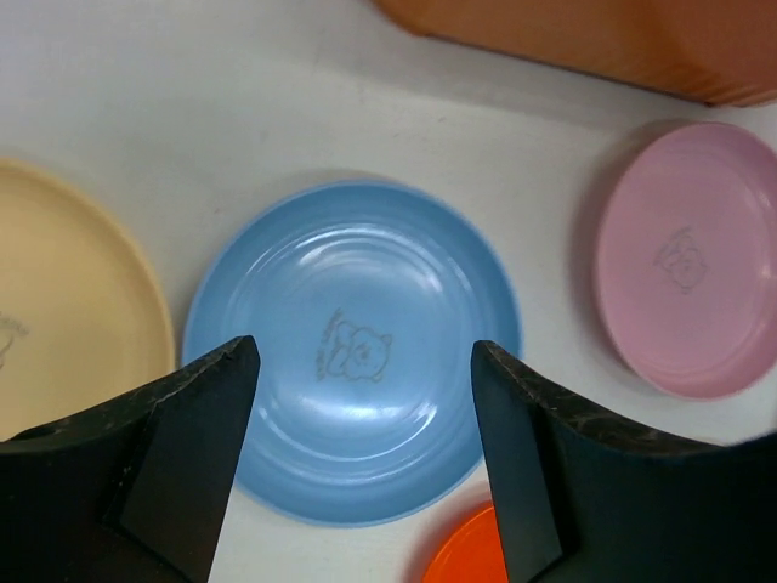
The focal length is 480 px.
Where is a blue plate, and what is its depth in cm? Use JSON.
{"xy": [366, 290], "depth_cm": 29.3}
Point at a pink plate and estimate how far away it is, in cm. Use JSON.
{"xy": [686, 254], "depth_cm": 35.9}
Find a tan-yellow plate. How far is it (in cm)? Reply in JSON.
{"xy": [85, 318], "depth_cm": 25.1}
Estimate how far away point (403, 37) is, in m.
0.297
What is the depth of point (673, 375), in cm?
35.5
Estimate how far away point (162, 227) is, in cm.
26.5
